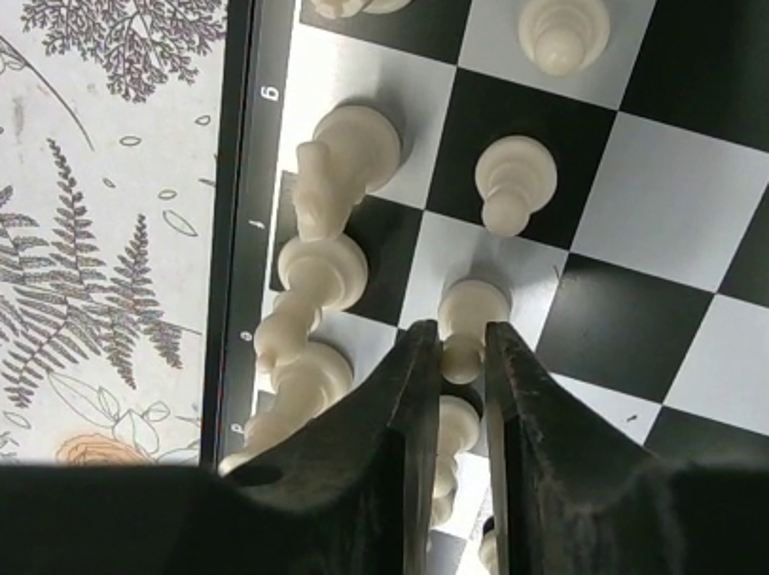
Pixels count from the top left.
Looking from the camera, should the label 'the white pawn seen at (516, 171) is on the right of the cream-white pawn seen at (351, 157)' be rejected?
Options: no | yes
no

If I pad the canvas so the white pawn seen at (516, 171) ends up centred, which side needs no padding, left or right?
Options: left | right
left

